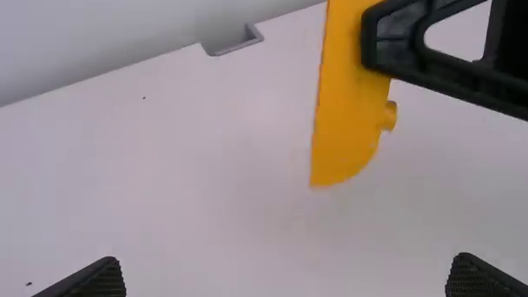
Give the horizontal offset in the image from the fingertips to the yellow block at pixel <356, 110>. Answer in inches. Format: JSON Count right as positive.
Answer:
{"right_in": 0.8}
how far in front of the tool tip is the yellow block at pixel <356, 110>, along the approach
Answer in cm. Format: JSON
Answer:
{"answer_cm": 2.7}
